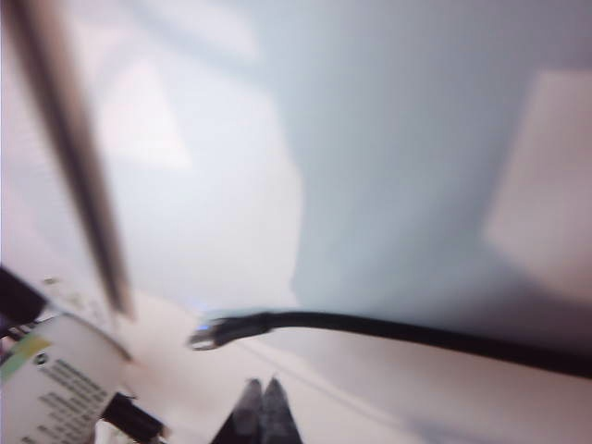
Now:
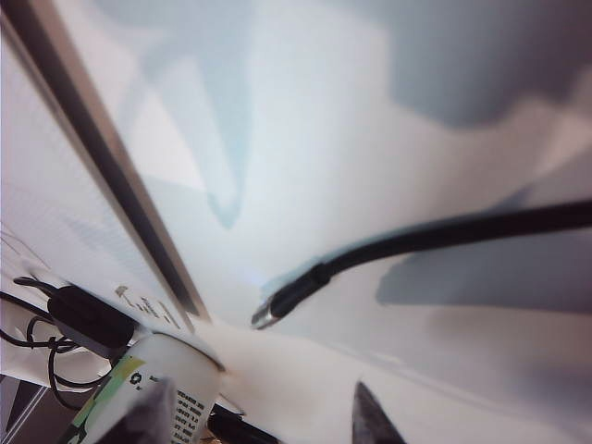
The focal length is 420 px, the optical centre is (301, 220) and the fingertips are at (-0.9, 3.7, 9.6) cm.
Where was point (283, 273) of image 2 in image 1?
[229, 309]
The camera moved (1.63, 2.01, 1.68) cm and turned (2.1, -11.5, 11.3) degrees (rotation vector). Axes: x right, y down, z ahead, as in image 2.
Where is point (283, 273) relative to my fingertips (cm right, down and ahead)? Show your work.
Match in image 1: (229, 309)
Lens distortion: small
With the camera's turn undone = (229, 309) rotated by (-2.1, 11.5, -11.3) degrees = (333, 328)
Disparity in y = 328 - 273 = 55 px
Pixels from centre = 328 - 220 = 108 px
Depth = (focal length * move down - pixels from centre * move ahead) / disparity = (420 * 2.01 - 108 * 1.68) / 55 = (844.2 - 181.44) / 55 = 662.76 / 55 = 12.1 cm
Right of the camera = (x - centre x) * depth / focal length = (283 - 301) * 12.1 / 420 = -0.5 cm
Down from the camera = (y - centre y) * depth / focal length = (273 - 220) * 12.1 / 420 = 1.5 cm
Offset = (right, down, depth) - fingertips = (-0.5, 1.5, 12.1) - (-0.9, 3.7, 9.6) = (0.4, -2.2, 2.5) cm
Would the fingertips close on that exact spot? no
